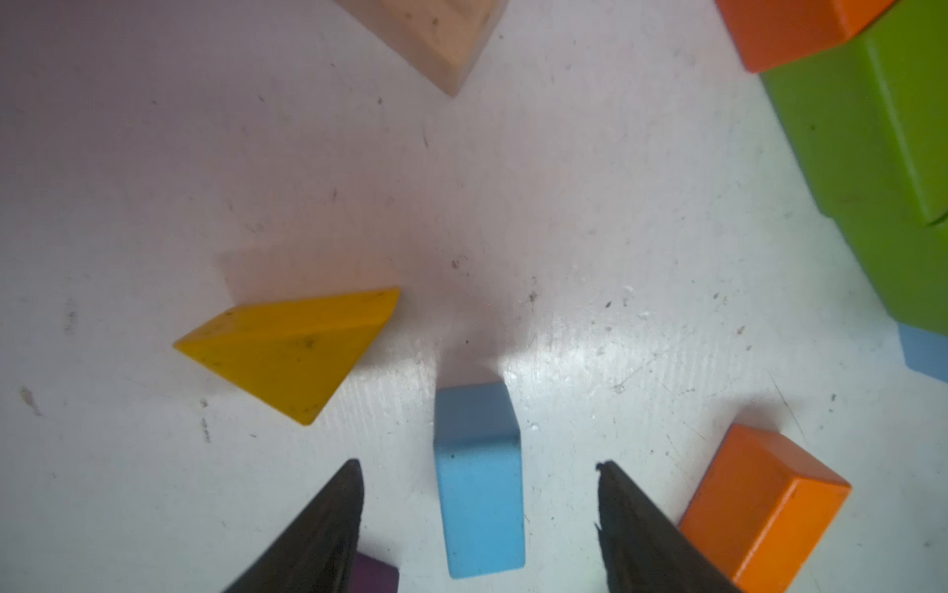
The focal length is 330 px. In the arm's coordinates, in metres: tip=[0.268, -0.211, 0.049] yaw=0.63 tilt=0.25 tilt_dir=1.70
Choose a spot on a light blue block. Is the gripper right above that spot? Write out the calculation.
Light blue block: pixel (479, 464)
Going straight down, the gripper lands at: (471, 449)
Offset right in the image ≈ 0.002 m
Offset up in the image ≈ -0.005 m
Image right, in the arm's axes = (cos(yaw), sin(yaw)) = (cos(0.63), sin(0.63)) = (0.808, 0.589)
Image up, in the arm's axes = (-sin(yaw), cos(yaw)) = (-0.589, 0.808)
Move = offset right * image right + offset up * image up = 0.002 * (0.808, 0.589) + (-0.005) * (-0.589, 0.808) = (0.005, -0.003) m
Target = tip + move = (0.268, -0.211) + (0.005, -0.003) = (0.273, -0.214) m
Distance to move = sqrt(0.005^2 + (-0.003)^2) = 0.006 m
Lined up (within 0.02 m)? 0.006 < 0.02, so yes
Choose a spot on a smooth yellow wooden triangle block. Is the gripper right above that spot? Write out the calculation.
Smooth yellow wooden triangle block: pixel (288, 349)
Going straight down, the gripper lands at: (471, 449)
Offset right in the image ≈ -0.050 m
Offset up in the image ≈ 0.037 m
Image right, in the arm's axes = (cos(yaw), sin(yaw)) = (cos(0.63), sin(0.63)) = (0.808, 0.589)
Image up, in the arm's axes = (-sin(yaw), cos(yaw)) = (-0.589, 0.808)
Move = offset right * image right + offset up * image up = -0.050 * (0.808, 0.589) + 0.037 * (-0.589, 0.808) = (-0.062, 0.000) m
Target = tip + move = (0.268, -0.211) + (-0.062, 0.000) = (0.206, -0.211) m
Distance to move = sqrt((-0.062)^2 + 0.000^2) = 0.062 m
Lined up (within 0.02 m)? 0.062 >= 0.02, so no
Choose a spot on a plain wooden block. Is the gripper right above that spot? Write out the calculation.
Plain wooden block: pixel (439, 31)
Going straight down, the gripper lands at: (471, 449)
Offset right in the image ≈ -0.007 m
Offset up in the image ≈ 0.106 m
Image right, in the arm's axes = (cos(yaw), sin(yaw)) = (cos(0.63), sin(0.63)) = (0.808, 0.589)
Image up, in the arm's axes = (-sin(yaw), cos(yaw)) = (-0.589, 0.808)
Move = offset right * image right + offset up * image up = -0.007 * (0.808, 0.589) + 0.106 * (-0.589, 0.808) = (-0.068, 0.082) m
Target = tip + move = (0.268, -0.211) + (-0.068, 0.082) = (0.200, -0.129) m
Distance to move = sqrt((-0.068)^2 + 0.082^2) = 0.107 m
Lined up (within 0.02 m)? 0.107 >= 0.02, so no
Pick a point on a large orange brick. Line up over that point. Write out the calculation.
Large orange brick: pixel (768, 501)
Going straight down, the gripper lands at: (471, 449)
Offset right in the image ≈ 0.117 m
Offset up in the image ≈ -0.035 m
Image right, in the arm's axes = (cos(yaw), sin(yaw)) = (cos(0.63), sin(0.63)) = (0.808, 0.589)
Image up, in the arm's axes = (-sin(yaw), cos(yaw)) = (-0.589, 0.808)
Move = offset right * image right + offset up * image up = 0.117 * (0.808, 0.589) + (-0.035) * (-0.589, 0.808) = (0.115, 0.041) m
Target = tip + move = (0.268, -0.211) + (0.115, 0.041) = (0.383, -0.170) m
Distance to move = sqrt(0.115^2 + 0.041^2) = 0.122 m
Already lined up (within 0.02 m)? 0.122 >= 0.02, so no
